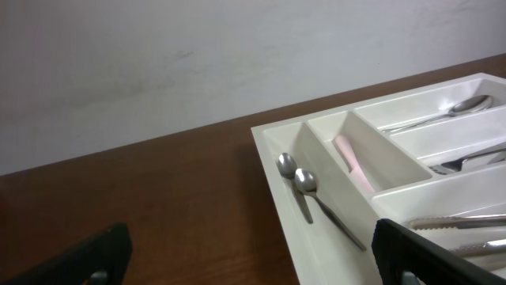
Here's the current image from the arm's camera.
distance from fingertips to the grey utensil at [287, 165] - 11.9 in.
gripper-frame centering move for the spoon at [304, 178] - Right 2.8 in, down 5.0 in.
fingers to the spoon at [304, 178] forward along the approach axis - 8.9 in.
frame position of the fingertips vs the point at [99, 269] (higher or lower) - Higher.
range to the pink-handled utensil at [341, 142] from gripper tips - 14.8 in.
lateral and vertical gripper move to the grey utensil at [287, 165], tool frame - Right 2.0 in, down 5.2 in.
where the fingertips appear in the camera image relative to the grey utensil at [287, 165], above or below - Below.
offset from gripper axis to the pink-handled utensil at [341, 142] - Right 5.9 in, down 4.7 in.
